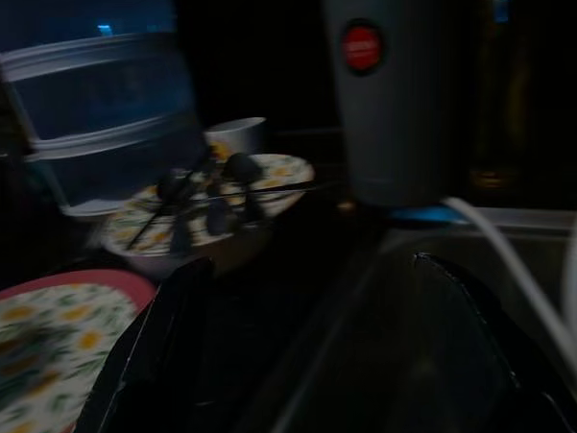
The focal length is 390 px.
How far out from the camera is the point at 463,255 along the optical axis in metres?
0.38

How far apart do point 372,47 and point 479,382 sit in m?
0.31

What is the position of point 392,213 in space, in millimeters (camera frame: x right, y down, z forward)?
(109, -4, 412)

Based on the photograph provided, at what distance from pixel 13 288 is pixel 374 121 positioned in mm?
352

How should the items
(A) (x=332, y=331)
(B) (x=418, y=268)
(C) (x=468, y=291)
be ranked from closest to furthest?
(C) (x=468, y=291) → (B) (x=418, y=268) → (A) (x=332, y=331)

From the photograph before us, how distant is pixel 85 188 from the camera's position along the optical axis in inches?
21.42

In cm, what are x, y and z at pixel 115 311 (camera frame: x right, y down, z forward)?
(-12.5, 6.8, 27.8)

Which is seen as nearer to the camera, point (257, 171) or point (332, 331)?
point (332, 331)

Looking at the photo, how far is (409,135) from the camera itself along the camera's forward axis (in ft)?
1.17

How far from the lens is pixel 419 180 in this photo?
0.38m

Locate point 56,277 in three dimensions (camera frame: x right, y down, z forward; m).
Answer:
(-0.202, 0.053, 0.332)

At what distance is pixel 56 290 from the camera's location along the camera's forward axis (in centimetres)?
31.9

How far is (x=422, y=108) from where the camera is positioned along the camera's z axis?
34.5cm

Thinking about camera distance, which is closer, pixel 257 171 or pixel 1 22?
pixel 257 171

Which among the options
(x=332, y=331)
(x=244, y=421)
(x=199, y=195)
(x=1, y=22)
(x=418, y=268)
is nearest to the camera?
(x=418, y=268)

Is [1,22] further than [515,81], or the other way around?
[1,22]

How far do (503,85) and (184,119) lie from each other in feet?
1.26

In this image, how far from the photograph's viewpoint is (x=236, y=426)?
207 millimetres

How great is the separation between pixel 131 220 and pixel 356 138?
23.0 centimetres

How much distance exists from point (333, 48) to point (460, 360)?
0.34 metres

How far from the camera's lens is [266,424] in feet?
0.73

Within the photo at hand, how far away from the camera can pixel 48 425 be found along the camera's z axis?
0.20m

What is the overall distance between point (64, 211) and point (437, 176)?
19.26 inches
